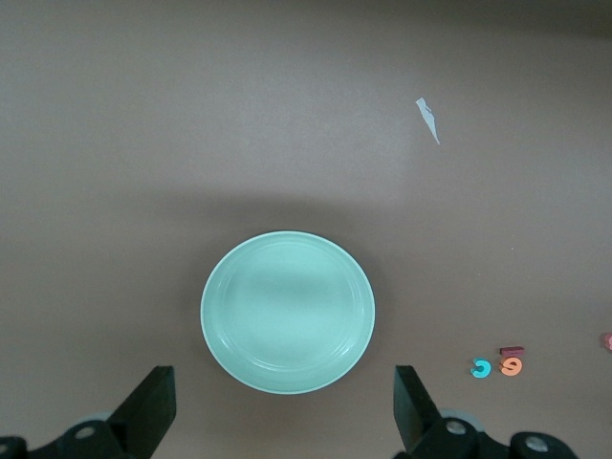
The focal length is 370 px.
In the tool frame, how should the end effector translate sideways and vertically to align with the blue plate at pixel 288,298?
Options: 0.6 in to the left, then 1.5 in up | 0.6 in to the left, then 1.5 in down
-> 0.6 in to the left, then 1.5 in down
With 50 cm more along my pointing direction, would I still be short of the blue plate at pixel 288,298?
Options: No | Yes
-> No
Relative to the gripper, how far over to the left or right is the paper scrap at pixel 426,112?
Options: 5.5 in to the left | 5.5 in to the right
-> 5.5 in to the right
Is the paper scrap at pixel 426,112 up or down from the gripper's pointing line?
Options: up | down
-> up
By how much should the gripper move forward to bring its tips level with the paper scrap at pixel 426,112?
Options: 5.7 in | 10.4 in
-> 10.4 in
